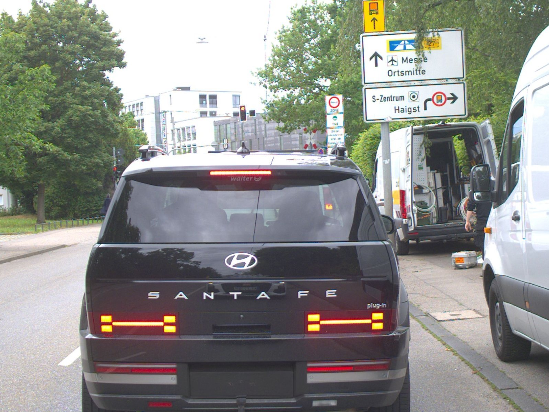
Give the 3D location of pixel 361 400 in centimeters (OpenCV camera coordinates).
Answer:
(45, 99, 605)

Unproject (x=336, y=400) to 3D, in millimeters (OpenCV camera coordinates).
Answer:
(317, 986, 6008)

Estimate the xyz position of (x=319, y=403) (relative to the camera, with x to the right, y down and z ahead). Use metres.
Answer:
(0.23, 1.00, 6.00)

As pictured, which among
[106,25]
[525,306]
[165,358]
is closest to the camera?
[165,358]

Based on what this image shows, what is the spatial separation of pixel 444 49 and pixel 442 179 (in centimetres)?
259

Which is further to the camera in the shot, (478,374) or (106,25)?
(106,25)

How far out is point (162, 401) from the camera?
601 centimetres

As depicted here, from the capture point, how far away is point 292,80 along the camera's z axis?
62639 millimetres

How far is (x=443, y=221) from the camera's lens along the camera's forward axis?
23520mm

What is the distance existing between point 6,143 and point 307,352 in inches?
1221

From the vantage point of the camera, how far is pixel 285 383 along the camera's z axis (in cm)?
600

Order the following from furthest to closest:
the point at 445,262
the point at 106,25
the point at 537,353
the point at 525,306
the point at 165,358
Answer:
the point at 106,25, the point at 445,262, the point at 537,353, the point at 525,306, the point at 165,358

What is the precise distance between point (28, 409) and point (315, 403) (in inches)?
116

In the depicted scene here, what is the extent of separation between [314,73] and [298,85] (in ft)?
8.15

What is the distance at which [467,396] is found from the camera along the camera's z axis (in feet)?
28.0

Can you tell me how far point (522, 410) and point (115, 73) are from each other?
54.3 m

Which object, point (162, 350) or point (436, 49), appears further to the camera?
point (436, 49)

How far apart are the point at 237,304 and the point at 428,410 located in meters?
2.47

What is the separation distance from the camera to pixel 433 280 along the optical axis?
1817 cm

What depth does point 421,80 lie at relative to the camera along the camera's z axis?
22803 mm

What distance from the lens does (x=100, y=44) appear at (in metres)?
60.0

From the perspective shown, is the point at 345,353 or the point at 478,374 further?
the point at 478,374

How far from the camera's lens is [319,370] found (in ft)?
19.7
